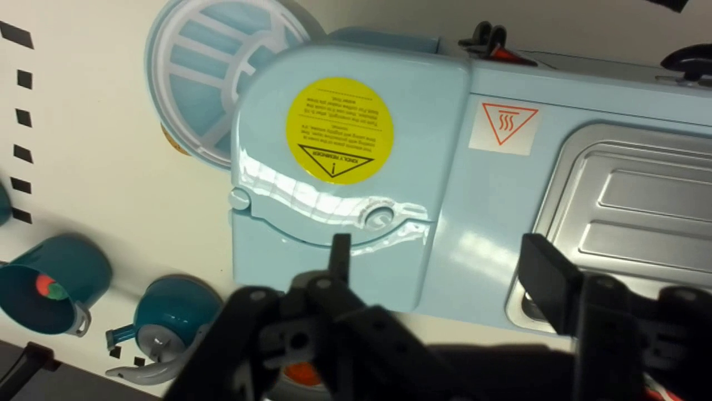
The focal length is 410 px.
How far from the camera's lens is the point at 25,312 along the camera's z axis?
1.881ft

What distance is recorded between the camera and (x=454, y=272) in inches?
10.99

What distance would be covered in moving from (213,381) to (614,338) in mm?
87

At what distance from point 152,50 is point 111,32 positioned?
0.829 ft

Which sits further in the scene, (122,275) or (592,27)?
(122,275)

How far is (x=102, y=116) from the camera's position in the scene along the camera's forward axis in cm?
49.1

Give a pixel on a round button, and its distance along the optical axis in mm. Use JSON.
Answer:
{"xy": [380, 217], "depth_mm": 264}

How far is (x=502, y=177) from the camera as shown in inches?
9.73

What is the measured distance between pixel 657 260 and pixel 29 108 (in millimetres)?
661

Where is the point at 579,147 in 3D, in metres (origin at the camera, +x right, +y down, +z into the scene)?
(0.127, -0.031, 0.234)

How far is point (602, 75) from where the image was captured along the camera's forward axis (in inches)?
8.96

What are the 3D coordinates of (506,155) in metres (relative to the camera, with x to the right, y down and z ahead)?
(0.088, -0.027, 0.241)

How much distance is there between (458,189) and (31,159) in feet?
1.855

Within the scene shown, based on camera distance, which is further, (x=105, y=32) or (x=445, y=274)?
(x=105, y=32)

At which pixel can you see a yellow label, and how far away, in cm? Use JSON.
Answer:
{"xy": [340, 131], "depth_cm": 24.2}

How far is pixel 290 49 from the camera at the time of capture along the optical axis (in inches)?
9.06

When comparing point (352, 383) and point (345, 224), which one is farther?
point (345, 224)

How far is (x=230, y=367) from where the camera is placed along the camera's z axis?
88 mm

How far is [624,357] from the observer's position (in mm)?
84
